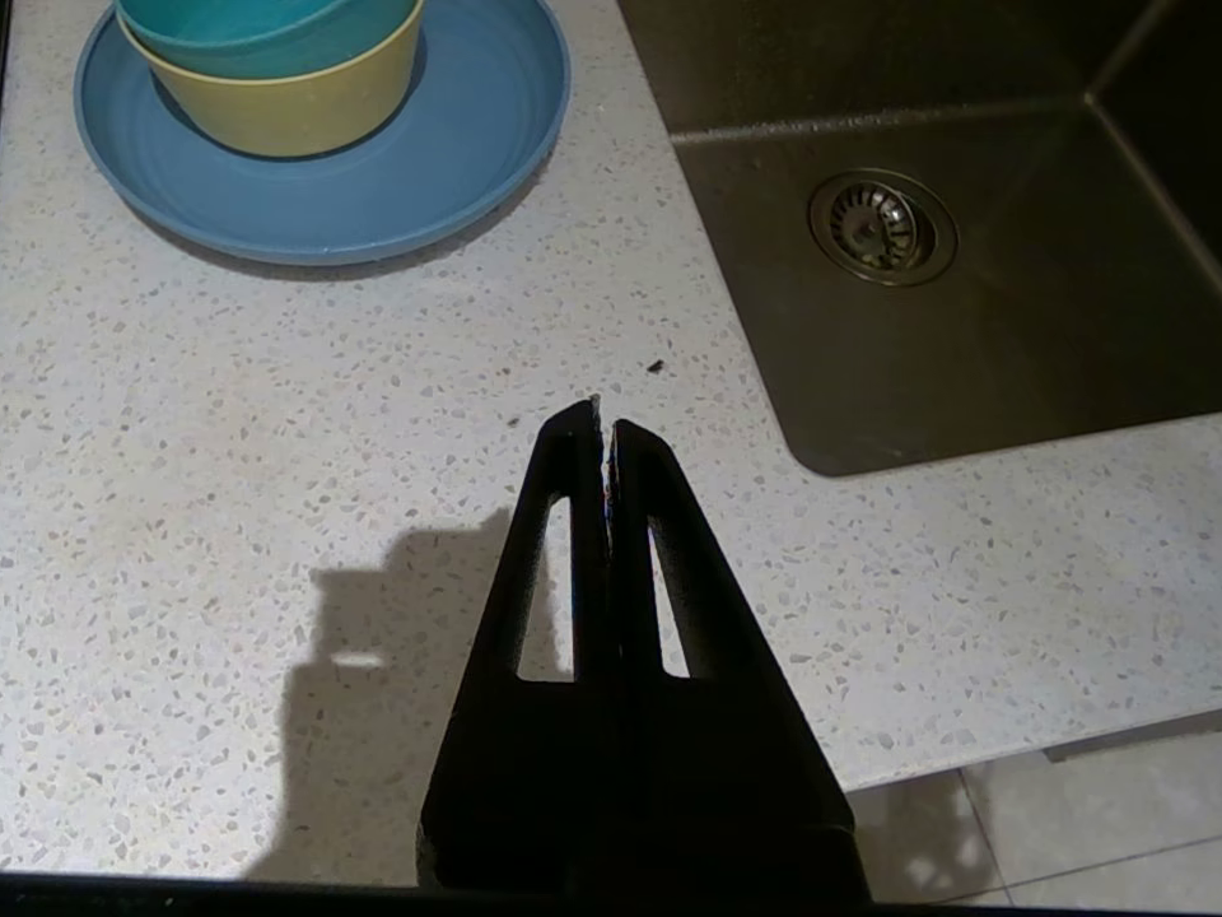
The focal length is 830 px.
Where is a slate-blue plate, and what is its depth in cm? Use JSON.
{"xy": [358, 205], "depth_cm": 33.6}
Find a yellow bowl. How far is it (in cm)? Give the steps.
Pixel: (295, 116)
Endpoints: (167, 90), (410, 75)
Span in the image = sqrt((410 - 167)^2 + (90 - 75)^2) = 243 px
Real span ≈ 9.4 cm
Depth = focal length * real span / span in the image = 830 * 9.4 / 243 = 32.1 cm
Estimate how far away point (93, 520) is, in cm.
27.8
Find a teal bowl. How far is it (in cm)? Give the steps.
Pixel: (239, 40)
Endpoints: (140, 40), (383, 40)
Span in the image = 383 - 140 = 243 px
Real span ≈ 8.6 cm
Depth = focal length * real span / span in the image = 830 * 8.6 / 243 = 29.4 cm
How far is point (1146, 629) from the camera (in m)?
0.28
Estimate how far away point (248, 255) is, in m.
0.30
